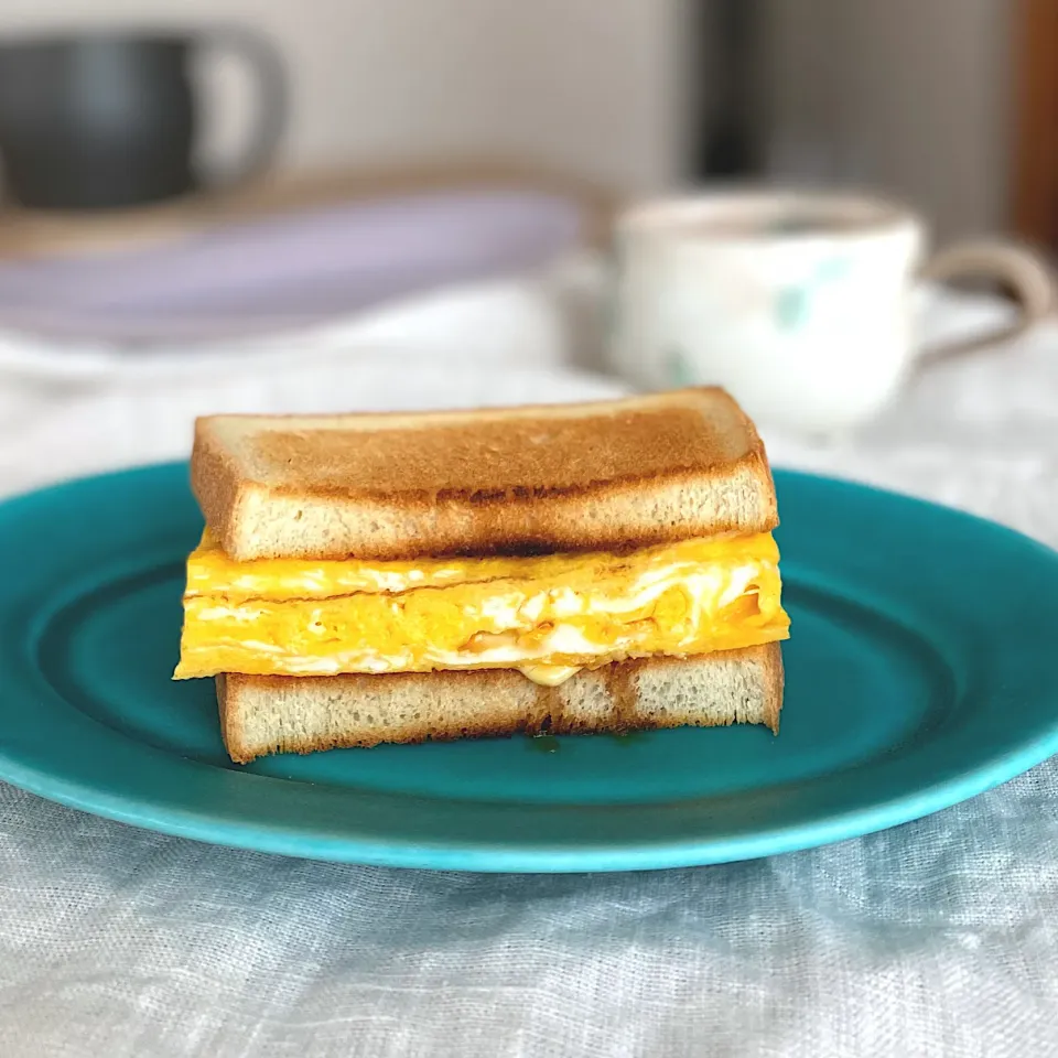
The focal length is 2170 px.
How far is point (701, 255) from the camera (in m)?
0.59
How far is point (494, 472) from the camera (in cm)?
42.5
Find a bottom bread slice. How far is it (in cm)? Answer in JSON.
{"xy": [499, 704], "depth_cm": 41.6}
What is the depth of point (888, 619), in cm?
45.2
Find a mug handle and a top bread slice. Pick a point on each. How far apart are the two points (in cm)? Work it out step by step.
Mug handle: at (265, 96), depth ≈ 91.6 cm
Top bread slice: at (482, 481), depth ≈ 42.0 cm
Gap across the image ≈ 20.1 cm
Depth gap = 91.6 - 42.0 = 49.6 cm
Straight-line distance = √(gap across the image² + depth gap²) = √(20.1² + 49.6²) = 53.5 cm
